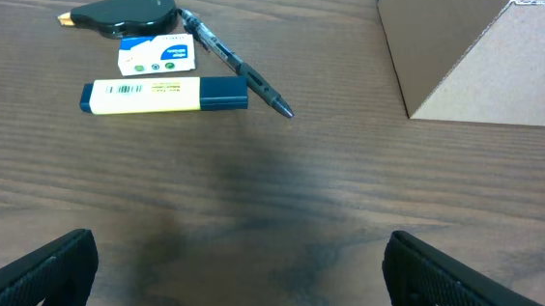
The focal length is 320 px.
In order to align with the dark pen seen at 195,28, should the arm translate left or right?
left
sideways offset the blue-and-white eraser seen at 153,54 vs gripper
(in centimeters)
left by 6.3 centimeters
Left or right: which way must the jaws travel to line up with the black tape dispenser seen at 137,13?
left
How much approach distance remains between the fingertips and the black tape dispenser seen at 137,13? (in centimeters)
about 20.1 centimeters
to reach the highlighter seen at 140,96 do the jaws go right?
no
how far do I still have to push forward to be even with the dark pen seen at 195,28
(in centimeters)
about 20.2 centimeters
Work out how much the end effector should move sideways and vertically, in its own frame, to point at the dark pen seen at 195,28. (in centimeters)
left by 3.5 centimeters; up by 3.8 centimeters
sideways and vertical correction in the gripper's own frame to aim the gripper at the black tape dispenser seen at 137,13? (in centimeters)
left by 8.1 centimeters; up by 5.0 centimeters
